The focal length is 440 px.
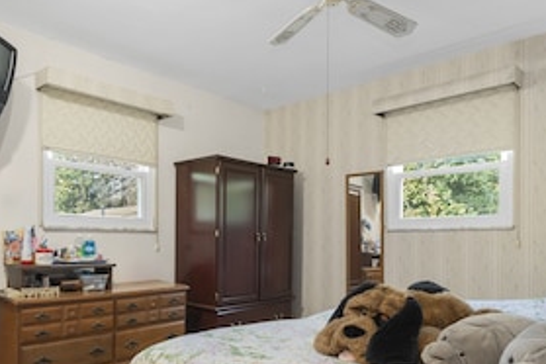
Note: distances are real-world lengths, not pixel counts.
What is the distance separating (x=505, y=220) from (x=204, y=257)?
91.3 inches

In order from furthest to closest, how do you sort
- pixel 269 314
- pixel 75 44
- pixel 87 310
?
pixel 269 314 → pixel 75 44 → pixel 87 310

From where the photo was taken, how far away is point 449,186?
375cm

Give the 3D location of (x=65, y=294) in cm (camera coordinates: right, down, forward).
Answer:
(-133, 73, 261)

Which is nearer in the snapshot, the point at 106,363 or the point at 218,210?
the point at 106,363

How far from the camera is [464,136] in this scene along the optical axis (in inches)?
143

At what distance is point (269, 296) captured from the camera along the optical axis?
3959mm

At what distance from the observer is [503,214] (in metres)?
3.46

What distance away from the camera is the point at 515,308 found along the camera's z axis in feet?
7.54

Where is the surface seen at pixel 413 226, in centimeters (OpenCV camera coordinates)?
(115, 42, 385)

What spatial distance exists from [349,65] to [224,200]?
59.5 inches

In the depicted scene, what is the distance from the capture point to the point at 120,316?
2808 millimetres

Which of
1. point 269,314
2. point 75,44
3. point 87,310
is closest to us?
point 87,310

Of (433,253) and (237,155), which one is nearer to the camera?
(433,253)

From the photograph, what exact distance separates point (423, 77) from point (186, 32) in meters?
1.97

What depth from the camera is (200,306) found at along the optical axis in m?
3.59

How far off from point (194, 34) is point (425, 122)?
1.95 m

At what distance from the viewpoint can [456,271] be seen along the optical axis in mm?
3579

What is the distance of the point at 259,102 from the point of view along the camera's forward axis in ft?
15.5

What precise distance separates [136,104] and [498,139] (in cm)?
274

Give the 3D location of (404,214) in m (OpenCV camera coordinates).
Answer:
(1.09, 0.33, 3.93)

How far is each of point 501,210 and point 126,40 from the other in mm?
3016
